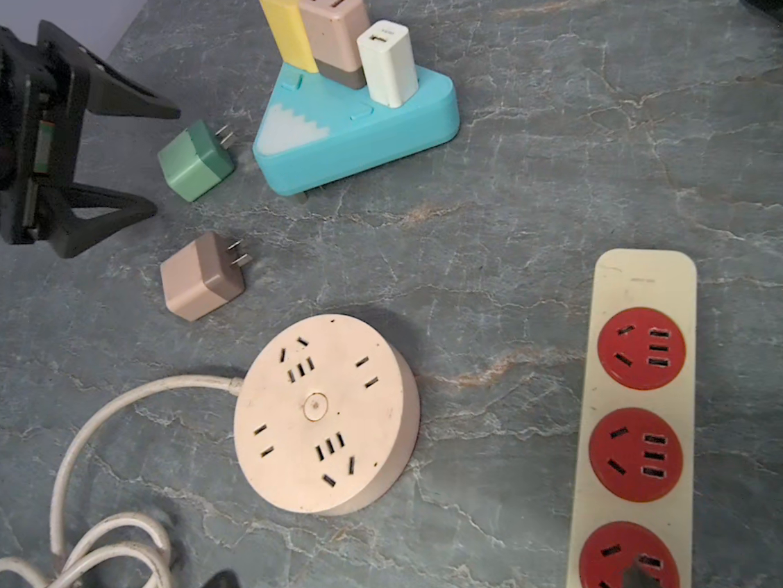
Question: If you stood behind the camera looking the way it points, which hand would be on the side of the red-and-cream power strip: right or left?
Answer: right

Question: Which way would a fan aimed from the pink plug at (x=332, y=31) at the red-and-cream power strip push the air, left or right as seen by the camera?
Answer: right

